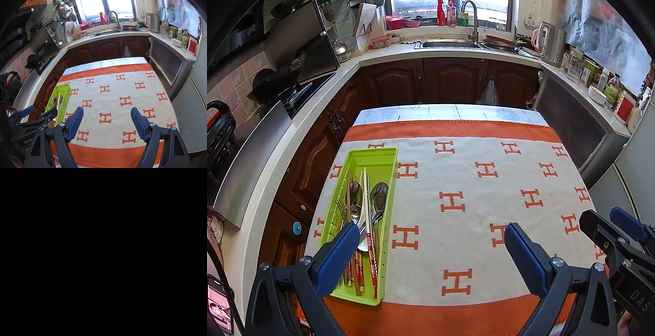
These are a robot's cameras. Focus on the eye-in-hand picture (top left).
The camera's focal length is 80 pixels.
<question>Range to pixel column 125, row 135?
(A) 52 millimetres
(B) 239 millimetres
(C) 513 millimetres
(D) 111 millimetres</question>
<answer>(B) 239 millimetres</answer>
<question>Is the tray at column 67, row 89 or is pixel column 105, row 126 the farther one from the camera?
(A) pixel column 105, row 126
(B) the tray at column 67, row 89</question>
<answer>(B) the tray at column 67, row 89</answer>
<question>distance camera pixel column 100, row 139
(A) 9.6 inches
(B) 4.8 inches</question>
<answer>(A) 9.6 inches</answer>
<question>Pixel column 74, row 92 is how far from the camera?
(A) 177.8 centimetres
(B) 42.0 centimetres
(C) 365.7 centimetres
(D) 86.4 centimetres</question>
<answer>(B) 42.0 centimetres</answer>
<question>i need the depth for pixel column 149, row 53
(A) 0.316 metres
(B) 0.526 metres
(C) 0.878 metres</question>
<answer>(C) 0.878 metres</answer>
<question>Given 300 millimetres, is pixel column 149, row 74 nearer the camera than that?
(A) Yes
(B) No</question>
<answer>(B) No</answer>
